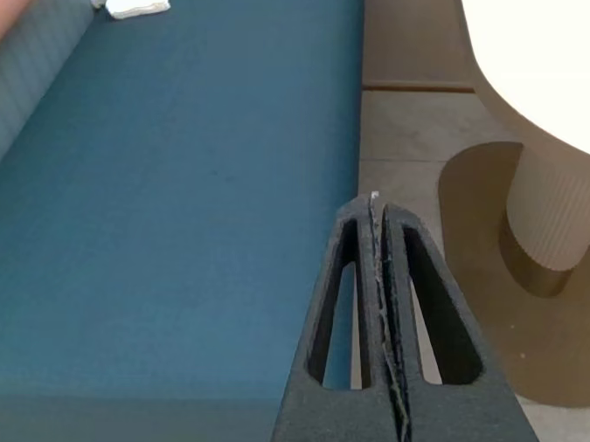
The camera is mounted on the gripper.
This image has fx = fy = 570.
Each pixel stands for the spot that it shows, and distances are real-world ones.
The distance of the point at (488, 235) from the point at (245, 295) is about 69.9 cm.
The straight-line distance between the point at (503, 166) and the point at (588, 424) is 62.2 cm.
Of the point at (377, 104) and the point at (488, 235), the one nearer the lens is the point at (488, 235).
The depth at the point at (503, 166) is 132.3 cm.
